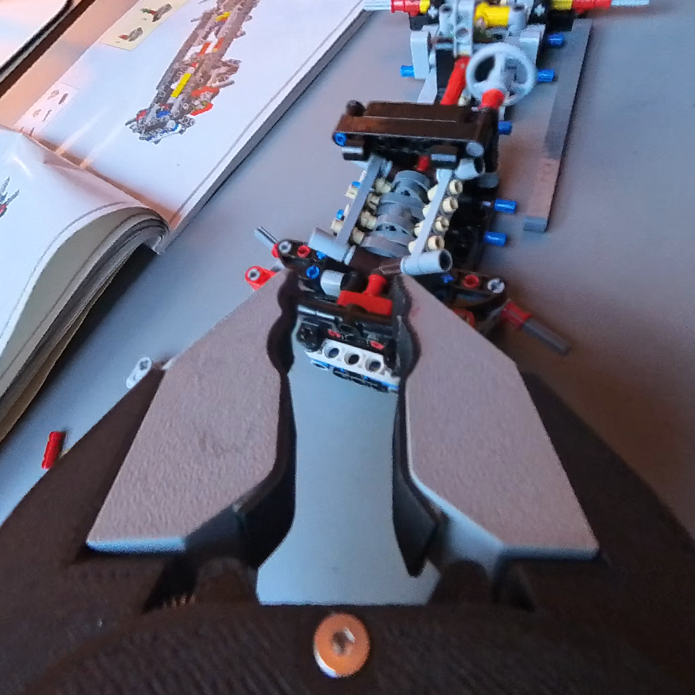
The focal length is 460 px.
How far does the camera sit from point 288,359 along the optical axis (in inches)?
4.33

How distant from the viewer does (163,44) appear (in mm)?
303

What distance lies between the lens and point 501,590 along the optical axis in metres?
0.067

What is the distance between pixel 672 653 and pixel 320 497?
0.120 m

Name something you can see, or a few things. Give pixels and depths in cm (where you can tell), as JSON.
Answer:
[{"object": "small red pin", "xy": [52, 447]}, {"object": "long toy-brick car chassis", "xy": [410, 199], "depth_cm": 16.4}, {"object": "open instruction booklet", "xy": [213, 56], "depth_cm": 28.2}]

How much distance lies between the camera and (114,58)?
0.312 m

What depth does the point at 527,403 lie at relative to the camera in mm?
87

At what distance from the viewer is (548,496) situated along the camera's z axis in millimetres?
71

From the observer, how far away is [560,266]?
0.172 meters

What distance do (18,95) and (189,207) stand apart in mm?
229

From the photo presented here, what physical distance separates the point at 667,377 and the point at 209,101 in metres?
0.264

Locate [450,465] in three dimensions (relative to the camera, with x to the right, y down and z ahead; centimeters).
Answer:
(1.7, 1.9, 7.6)

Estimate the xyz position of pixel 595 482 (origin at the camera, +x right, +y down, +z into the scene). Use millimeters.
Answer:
(38, 21, 73)

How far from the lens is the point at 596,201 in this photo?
0.179m
